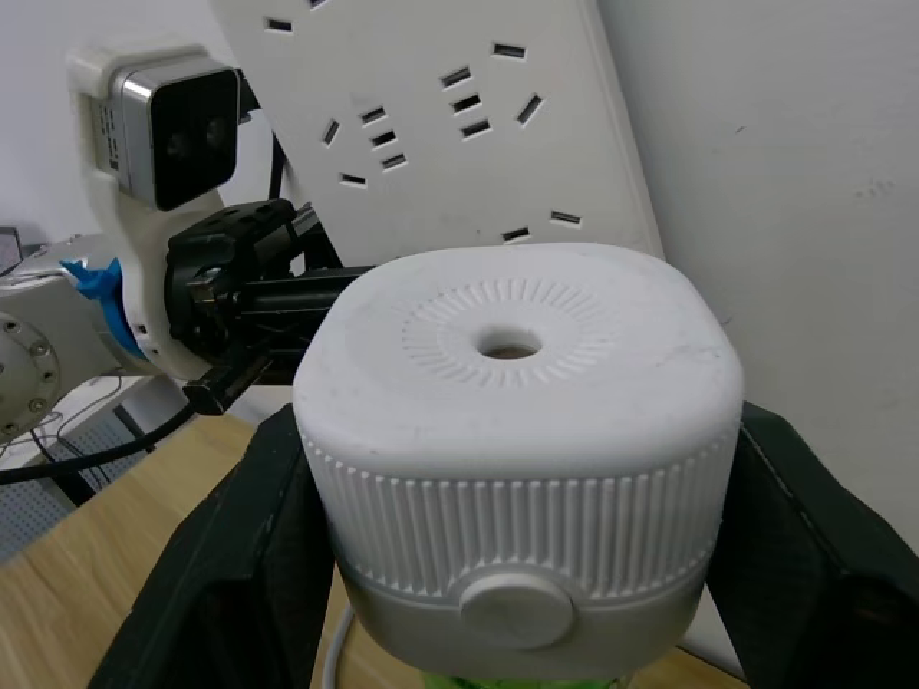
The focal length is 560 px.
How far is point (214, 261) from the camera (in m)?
0.173
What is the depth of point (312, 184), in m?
0.154
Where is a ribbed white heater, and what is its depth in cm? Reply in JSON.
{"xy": [519, 412], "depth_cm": 6.2}
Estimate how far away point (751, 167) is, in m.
0.143
